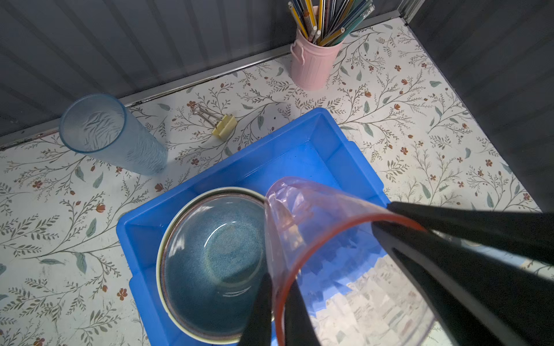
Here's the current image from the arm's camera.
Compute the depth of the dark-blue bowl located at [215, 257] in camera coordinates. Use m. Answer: Approximately 0.266 m.
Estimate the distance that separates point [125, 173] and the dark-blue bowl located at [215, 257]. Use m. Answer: Approximately 0.266 m.
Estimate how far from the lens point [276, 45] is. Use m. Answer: Approximately 0.508 m.
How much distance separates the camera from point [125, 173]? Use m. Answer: Approximately 0.382 m.
